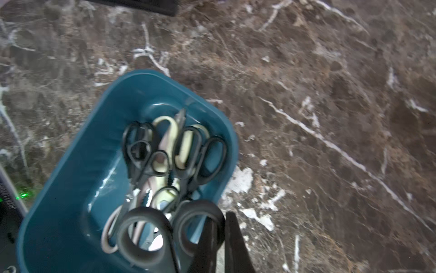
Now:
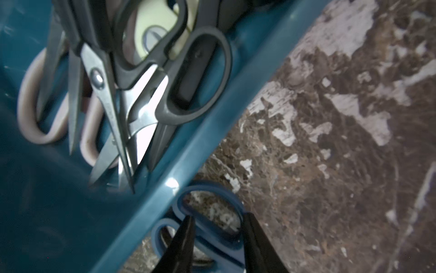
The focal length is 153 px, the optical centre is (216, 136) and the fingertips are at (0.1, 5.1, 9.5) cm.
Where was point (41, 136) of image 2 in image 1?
[109, 250]
